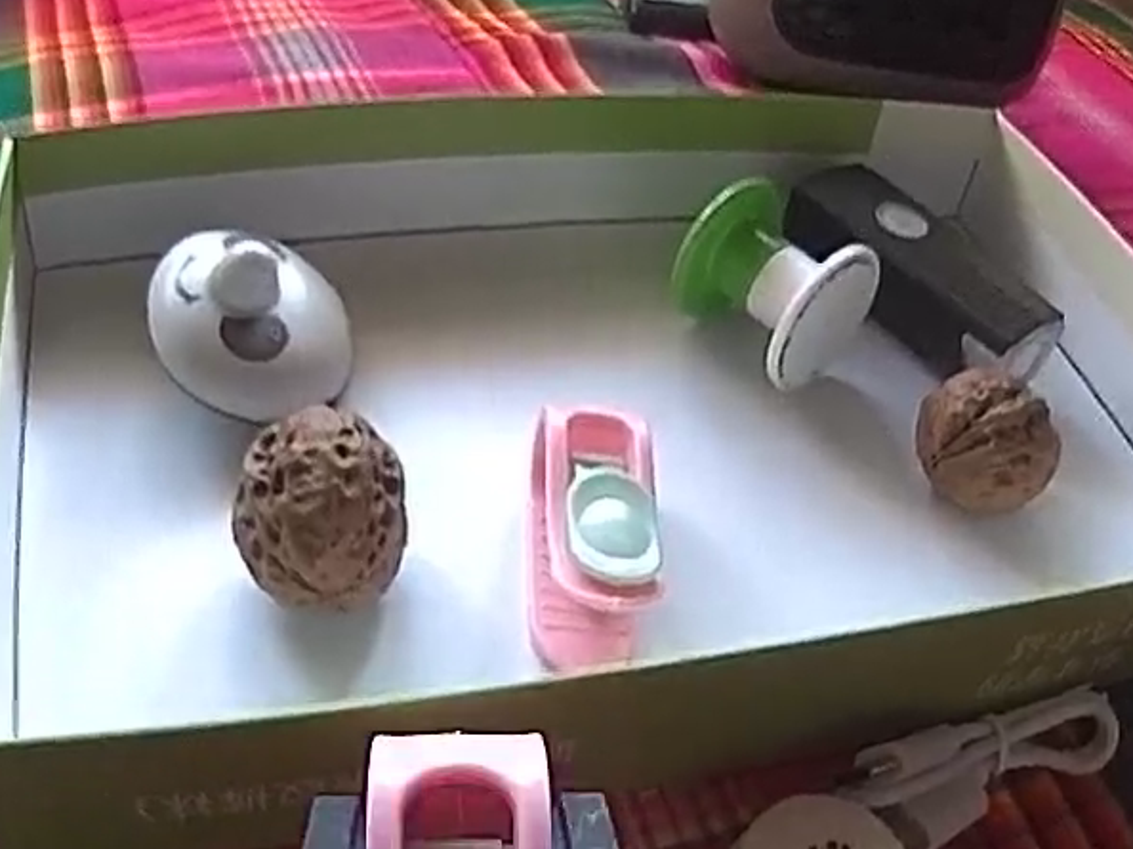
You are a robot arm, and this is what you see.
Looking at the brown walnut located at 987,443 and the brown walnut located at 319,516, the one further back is the brown walnut located at 987,443.
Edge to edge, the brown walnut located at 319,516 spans 26 mm.
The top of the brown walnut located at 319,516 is 31 mm above the table.
